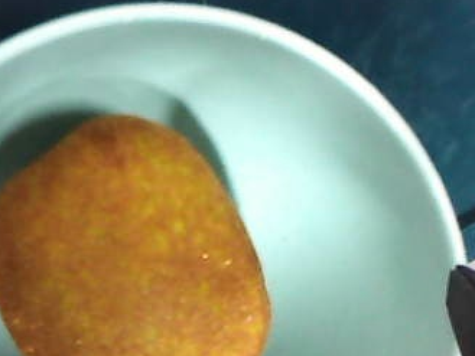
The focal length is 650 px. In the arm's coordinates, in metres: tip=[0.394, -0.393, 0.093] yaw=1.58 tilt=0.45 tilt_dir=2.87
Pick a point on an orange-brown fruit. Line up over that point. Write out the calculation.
Orange-brown fruit: at (127, 276)
Where the gripper would land: (202, 273)
Gap right in the picture ≈ -0.016 m
Gap up in the picture ≈ 0.001 m
Picture right, in the arm's axes = (cos(yaw), sin(yaw)) = (cos(1.58), sin(1.58)) = (-0.009, 1.000)
Picture up, in the arm's axes = (-sin(yaw), cos(yaw)) = (-1.000, -0.009)
Move = gap right * picture right + gap up * picture up = -0.016 * (-0.009, 1.000) + 0.001 * (-1.000, -0.009) = (-0.001, -0.016) m
New position = tip + move = (0.394, -0.393) + (-0.001, -0.016) = (0.393, -0.409) m
Distance to move = sqrt((-0.001)^2 + (-0.016)^2) = 0.016 m
Lined up already (within 0.02 m)? 0.016 < 0.02, so yes
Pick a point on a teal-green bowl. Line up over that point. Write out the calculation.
Teal-green bowl: at (342, 175)
Where the gripper would land: (202, 273)
Gap right in the picture ≈ 0.036 m
Gap up in the picture ≈ 0.022 m
Picture right, in the arm's axes = (cos(yaw), sin(yaw)) = (cos(1.58), sin(1.58)) = (-0.009, 1.000)
Picture up, in the arm's axes = (-sin(yaw), cos(yaw)) = (-1.000, -0.009)
Move = gap right * picture right + gap up * picture up = 0.036 * (-0.009, 1.000) + 0.022 * (-1.000, -0.009) = (-0.022, 0.036) m
New position = tip + move = (0.394, -0.393) + (-0.022, 0.036) = (0.372, -0.357) m
Distance to move = sqrt((-0.022)^2 + 0.036^2) = 0.042 m
Lined up already (within 0.02 m)? 0.042 >= 0.02, so no
